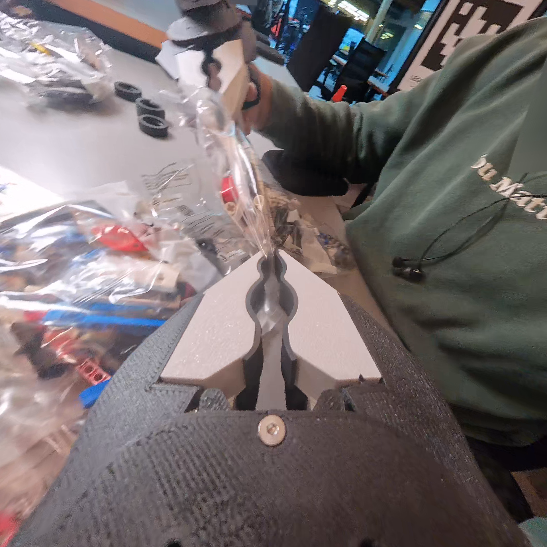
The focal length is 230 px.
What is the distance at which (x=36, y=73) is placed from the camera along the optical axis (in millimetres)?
294

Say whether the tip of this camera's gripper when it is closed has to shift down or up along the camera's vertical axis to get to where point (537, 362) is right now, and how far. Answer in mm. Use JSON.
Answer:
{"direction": "down", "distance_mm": 92}

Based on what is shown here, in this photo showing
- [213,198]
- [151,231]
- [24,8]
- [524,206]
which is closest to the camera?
[151,231]

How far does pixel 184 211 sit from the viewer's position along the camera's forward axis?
27.2 centimetres

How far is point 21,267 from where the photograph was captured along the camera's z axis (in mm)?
146

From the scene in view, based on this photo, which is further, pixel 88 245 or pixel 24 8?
pixel 24 8

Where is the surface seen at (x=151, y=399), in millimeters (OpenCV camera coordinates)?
(-31, 33, 59)

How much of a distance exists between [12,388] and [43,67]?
414 mm

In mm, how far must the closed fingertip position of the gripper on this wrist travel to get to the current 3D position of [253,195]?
38

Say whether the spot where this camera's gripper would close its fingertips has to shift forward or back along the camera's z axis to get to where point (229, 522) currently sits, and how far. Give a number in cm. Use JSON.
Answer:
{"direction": "back", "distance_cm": 11.4}

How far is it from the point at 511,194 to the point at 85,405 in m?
0.381

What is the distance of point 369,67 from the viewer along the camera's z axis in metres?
2.807

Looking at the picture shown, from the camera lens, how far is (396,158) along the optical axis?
1.142 feet

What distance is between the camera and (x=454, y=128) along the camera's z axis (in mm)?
285

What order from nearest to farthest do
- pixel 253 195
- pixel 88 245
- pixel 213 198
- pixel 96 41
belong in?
pixel 253 195
pixel 88 245
pixel 213 198
pixel 96 41

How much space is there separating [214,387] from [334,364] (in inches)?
1.38

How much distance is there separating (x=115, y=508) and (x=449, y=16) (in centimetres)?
105.4

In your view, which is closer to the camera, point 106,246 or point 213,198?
point 106,246

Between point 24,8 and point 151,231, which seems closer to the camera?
point 151,231

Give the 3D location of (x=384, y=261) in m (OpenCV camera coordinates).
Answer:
(0.149, -0.016, 0.310)

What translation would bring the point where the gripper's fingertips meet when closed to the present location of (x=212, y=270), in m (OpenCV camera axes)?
(-0.055, 0.011, 0.057)

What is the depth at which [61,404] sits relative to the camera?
0.137 metres

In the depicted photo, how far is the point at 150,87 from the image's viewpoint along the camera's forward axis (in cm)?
47.4

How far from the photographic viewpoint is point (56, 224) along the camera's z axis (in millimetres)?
170

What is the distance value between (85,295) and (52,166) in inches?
8.11

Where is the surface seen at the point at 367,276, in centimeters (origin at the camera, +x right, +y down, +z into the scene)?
(13.1, 0.5, 32.1)

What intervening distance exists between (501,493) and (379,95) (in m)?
4.738
